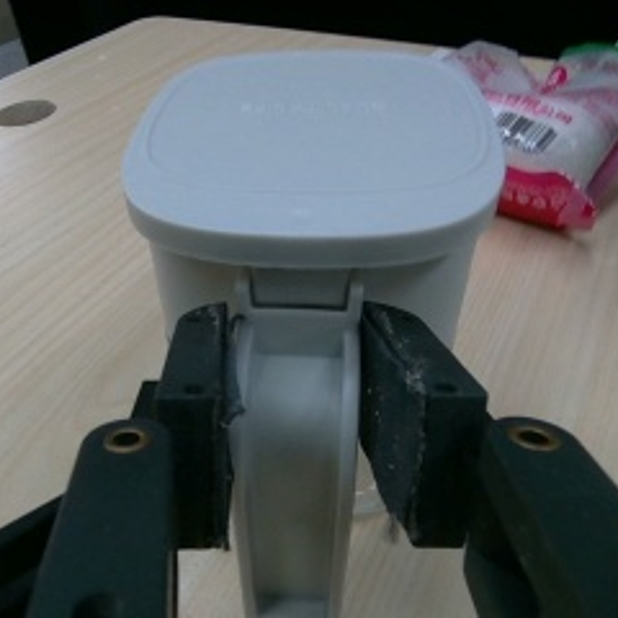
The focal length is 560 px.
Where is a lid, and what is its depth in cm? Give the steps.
Location: (315, 158)
Edge pixels: (124, 158), (503, 158)
Apparent span = 503 − 124 = 379 px
True span ≈ 6.3 cm
Distance = focal length × true span ÷ apparent span = 560 × 6.3 ÷ 379 = 9.3 cm
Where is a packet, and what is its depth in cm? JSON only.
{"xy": [570, 117], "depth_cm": 26.5}
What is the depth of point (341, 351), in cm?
9.3
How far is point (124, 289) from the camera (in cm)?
26.0
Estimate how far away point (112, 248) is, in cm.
28.6
